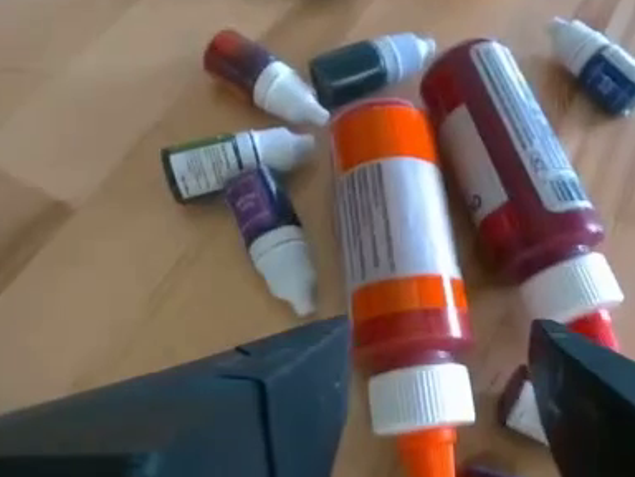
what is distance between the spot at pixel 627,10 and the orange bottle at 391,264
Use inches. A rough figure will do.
7
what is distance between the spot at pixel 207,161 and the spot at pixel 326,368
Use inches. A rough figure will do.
4
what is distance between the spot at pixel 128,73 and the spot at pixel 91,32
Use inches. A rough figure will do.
1
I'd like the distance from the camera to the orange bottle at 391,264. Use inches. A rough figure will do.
6
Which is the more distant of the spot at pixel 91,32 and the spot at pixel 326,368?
spot at pixel 91,32
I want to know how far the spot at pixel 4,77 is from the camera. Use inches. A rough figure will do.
9
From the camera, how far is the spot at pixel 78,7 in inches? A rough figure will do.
9
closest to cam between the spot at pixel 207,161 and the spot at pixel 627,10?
spot at pixel 207,161
